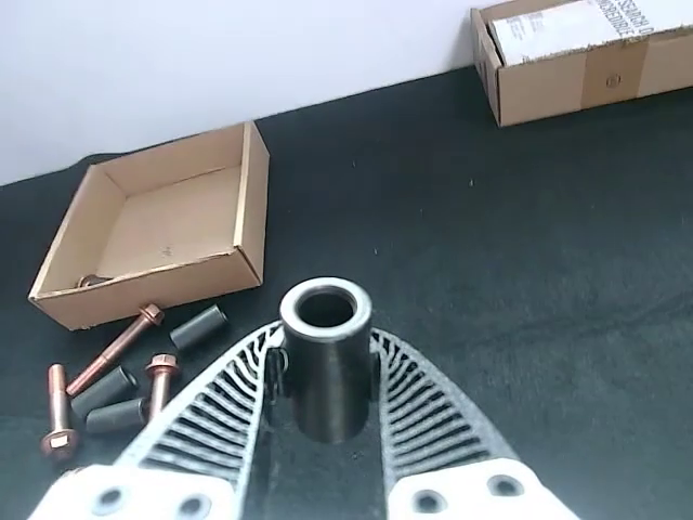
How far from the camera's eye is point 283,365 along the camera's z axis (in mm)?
115

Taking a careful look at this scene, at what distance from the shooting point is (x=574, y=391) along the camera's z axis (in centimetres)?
23.5

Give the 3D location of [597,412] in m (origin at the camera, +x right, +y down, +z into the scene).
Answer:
(0.110, 0.070, 0.226)

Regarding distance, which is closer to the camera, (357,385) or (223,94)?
(357,385)

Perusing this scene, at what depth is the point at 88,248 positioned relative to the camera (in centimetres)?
38.6

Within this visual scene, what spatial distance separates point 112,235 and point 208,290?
139 millimetres

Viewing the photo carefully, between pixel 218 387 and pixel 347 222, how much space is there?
10.20 inches

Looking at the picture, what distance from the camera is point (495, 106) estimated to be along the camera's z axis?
378mm

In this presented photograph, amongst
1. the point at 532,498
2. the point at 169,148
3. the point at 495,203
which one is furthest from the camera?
the point at 169,148

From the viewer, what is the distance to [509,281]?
11.27 inches

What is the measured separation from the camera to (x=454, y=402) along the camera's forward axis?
9.8 cm

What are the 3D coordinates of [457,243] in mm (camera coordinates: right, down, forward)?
(64, -11, 316)

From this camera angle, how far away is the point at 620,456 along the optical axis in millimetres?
212

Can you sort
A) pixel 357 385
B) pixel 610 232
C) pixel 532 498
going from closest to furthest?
1. pixel 532 498
2. pixel 357 385
3. pixel 610 232

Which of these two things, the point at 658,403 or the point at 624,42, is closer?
the point at 658,403

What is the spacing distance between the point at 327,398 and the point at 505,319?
0.180 m

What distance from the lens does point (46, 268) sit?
0.341 m

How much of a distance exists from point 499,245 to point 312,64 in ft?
0.856

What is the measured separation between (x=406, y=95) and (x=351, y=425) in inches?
15.08

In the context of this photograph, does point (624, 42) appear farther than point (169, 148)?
No

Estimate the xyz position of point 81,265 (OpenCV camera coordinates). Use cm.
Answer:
(-21.1, 0.4, 37.3)

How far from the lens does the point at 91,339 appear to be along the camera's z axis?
339 mm

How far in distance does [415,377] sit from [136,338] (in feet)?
0.886
